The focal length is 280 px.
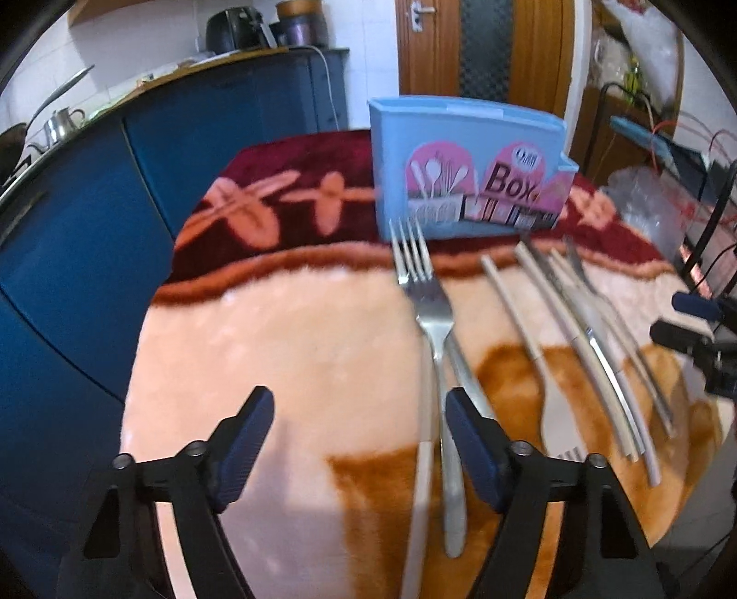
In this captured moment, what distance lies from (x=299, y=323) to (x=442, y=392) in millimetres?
93

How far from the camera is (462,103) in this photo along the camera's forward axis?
18.1 cm

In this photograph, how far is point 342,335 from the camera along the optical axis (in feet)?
0.543

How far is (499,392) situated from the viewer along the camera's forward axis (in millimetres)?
139

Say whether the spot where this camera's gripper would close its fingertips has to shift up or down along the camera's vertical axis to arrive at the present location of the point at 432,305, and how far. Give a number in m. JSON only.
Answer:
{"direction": "up", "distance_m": 0.041}

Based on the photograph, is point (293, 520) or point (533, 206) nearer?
point (293, 520)

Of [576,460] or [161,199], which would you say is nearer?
[576,460]

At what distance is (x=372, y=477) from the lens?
0.389 ft

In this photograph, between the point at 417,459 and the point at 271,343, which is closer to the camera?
the point at 417,459

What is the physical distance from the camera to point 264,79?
2.068 feet

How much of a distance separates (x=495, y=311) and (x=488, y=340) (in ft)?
0.078

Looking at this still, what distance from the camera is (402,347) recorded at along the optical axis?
159 mm

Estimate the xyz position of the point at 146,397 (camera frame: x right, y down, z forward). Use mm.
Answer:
(-146, 56, 145)

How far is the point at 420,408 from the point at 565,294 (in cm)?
13.6

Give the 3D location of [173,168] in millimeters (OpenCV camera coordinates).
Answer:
(-433, -337, 483)

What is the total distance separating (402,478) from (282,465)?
0.059 metres

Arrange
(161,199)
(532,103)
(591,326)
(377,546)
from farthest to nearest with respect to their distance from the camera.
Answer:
(532,103) → (161,199) → (591,326) → (377,546)

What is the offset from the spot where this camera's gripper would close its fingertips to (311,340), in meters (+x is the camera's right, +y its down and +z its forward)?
(-0.030, -0.020, 0.034)

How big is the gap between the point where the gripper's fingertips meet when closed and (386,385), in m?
0.020

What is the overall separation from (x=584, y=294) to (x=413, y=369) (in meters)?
0.149

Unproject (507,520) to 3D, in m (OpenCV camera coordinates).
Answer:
(0.032, 0.046, 0.045)

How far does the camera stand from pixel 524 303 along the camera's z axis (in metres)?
0.172

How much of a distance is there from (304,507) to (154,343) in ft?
0.514

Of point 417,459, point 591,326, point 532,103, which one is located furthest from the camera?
point 532,103

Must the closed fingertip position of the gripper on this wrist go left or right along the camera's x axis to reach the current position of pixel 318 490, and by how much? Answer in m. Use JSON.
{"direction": "left", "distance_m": 0.021}

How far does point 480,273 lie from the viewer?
19.0 cm

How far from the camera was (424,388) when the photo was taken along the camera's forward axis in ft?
0.472
